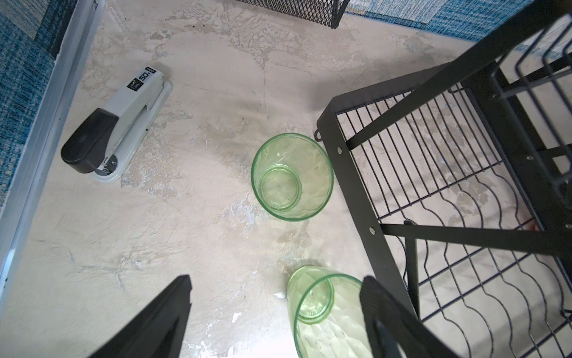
- Which way, left or right, should the stapler be dragged across the image to reach the dish rack @ [447, 146]?
- Right.
- The stapler is staying where it is; to get the dish rack @ [447, 146] there, must it go farther from the camera or closer to it?
- Closer.
- Considering only down and up in the image, which one brings the gripper closer to the stapler?
- Up.
